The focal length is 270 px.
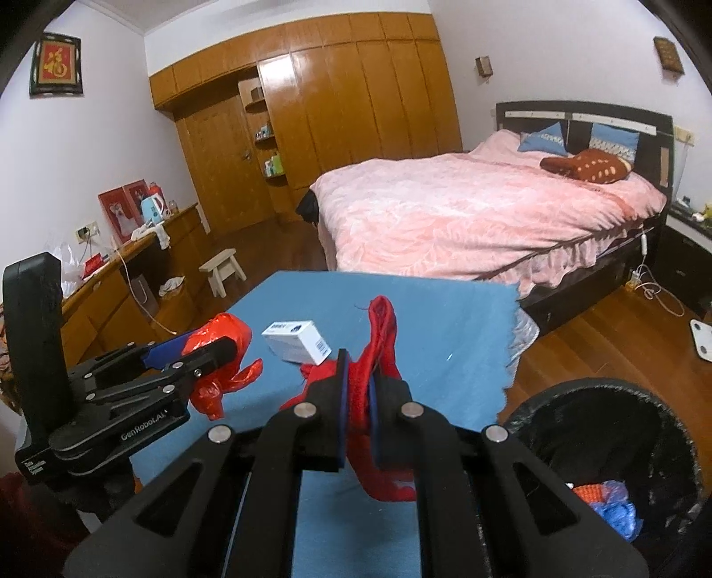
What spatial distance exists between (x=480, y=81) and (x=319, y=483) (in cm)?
347.3

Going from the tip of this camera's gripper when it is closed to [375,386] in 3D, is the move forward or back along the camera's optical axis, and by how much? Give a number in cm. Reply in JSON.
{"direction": "back", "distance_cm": 3.6}

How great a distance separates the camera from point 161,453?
0.280 m

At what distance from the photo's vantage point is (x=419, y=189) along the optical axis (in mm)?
1061

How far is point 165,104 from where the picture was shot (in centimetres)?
209.8

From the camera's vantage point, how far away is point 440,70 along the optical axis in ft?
8.148

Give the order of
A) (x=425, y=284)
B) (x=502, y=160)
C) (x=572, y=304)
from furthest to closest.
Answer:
1. (x=502, y=160)
2. (x=572, y=304)
3. (x=425, y=284)

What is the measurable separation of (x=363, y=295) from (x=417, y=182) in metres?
0.865

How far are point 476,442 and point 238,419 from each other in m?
0.365

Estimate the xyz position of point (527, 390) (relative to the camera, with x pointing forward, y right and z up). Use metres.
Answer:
(0.756, 0.582, -0.337)

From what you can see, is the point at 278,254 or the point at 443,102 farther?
the point at 443,102

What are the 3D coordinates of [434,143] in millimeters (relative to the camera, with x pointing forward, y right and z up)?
(2999, 982, 1881)

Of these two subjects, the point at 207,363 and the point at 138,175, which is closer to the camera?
the point at 207,363

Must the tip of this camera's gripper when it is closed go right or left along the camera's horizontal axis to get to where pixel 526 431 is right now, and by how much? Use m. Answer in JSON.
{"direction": "right", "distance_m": 0.176}

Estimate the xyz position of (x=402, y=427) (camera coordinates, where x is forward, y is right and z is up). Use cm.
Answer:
(7.5, 1.4, -4.1)

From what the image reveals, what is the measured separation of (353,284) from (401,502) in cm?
44.1

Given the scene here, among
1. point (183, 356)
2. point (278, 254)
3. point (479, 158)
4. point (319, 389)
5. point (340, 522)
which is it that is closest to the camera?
point (319, 389)

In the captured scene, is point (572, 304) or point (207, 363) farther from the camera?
point (572, 304)

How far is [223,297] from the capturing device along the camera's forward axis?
1847 mm

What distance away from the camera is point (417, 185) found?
3.752ft

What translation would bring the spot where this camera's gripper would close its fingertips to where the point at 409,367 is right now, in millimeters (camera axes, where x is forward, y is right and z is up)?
(231, 71, -68)

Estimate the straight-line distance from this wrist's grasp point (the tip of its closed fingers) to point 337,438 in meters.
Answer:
0.060

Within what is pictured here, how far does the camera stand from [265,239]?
111.18 inches

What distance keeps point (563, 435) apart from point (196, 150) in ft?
13.510

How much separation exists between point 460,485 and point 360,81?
3.430 meters

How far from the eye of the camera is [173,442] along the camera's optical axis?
29.9 cm

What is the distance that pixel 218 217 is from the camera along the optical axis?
132.24 inches
